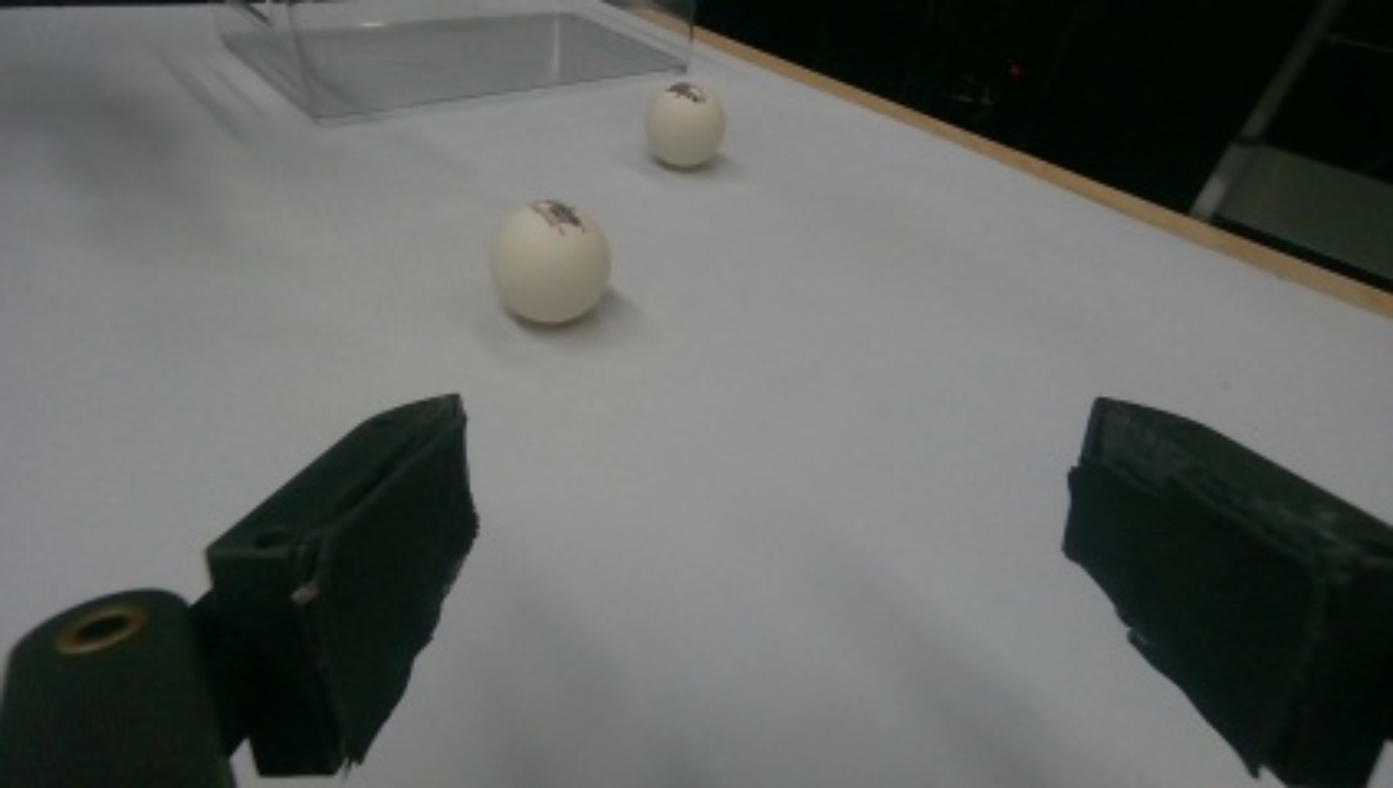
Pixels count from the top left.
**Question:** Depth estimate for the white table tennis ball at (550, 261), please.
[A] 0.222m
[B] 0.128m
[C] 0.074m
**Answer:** [A]

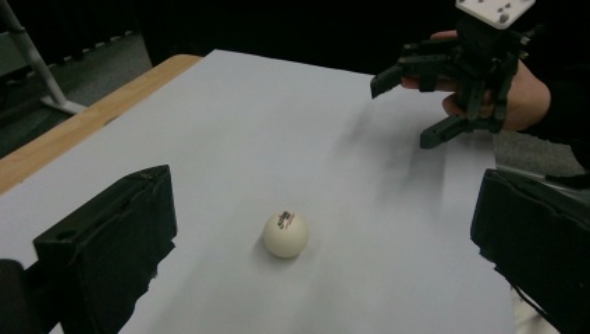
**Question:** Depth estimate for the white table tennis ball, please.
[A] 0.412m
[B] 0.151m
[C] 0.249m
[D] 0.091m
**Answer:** [C]

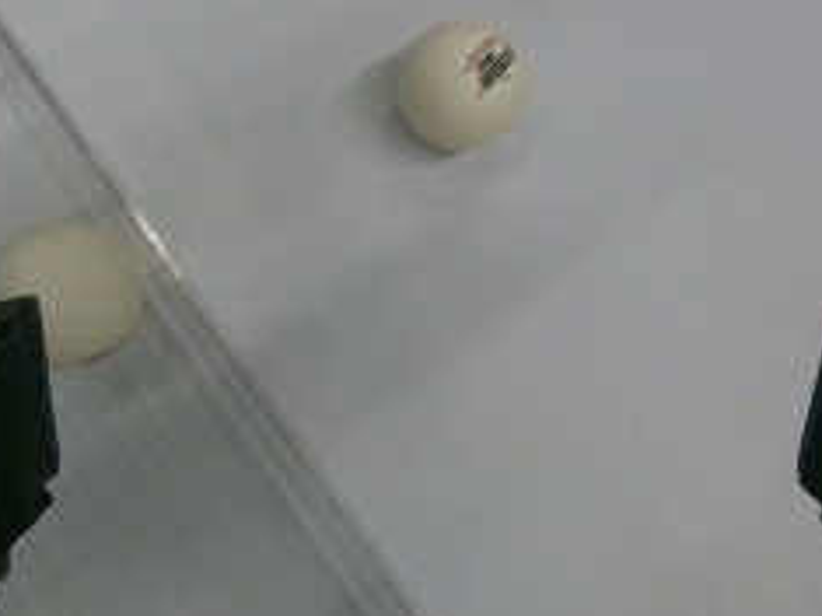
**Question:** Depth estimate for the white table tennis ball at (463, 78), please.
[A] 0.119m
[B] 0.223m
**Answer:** [B]

